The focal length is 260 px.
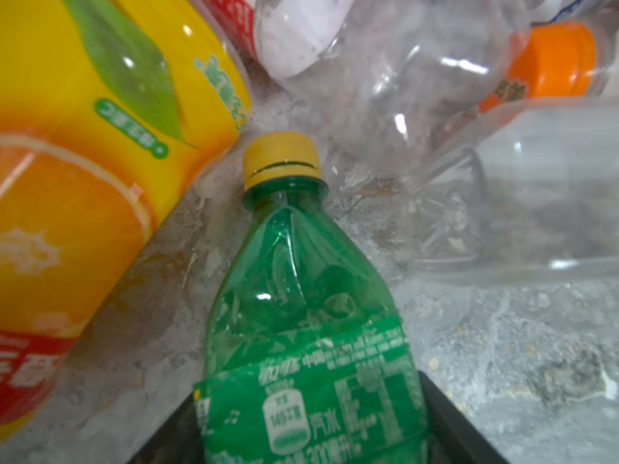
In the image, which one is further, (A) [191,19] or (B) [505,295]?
(B) [505,295]

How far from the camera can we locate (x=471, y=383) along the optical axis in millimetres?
110

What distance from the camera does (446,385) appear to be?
0.110 metres

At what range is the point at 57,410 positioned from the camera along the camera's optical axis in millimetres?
102

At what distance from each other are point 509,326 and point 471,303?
0.065 feet

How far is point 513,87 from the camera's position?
0.291 ft

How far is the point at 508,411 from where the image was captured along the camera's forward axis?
0.109m

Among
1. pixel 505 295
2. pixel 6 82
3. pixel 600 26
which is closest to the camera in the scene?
pixel 6 82

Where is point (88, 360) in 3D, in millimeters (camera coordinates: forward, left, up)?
(105, 90, -49)

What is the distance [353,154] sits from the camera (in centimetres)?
12.1

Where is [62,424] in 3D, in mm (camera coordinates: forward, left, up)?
(102, 97, -71)

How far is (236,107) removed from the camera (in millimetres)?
83

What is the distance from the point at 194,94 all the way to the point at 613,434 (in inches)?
8.20

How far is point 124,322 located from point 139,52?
0.307 feet

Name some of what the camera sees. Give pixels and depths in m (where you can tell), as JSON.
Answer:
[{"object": "yellow cap", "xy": [282, 158]}, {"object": "yellow-and-orange label", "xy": [50, 181], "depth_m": 0.060}, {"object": "orange cap", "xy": [552, 60], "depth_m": 0.083}]

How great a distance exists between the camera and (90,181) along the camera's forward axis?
0.064 m

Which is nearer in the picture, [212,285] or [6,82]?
[6,82]

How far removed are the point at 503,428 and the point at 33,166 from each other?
17.8 cm
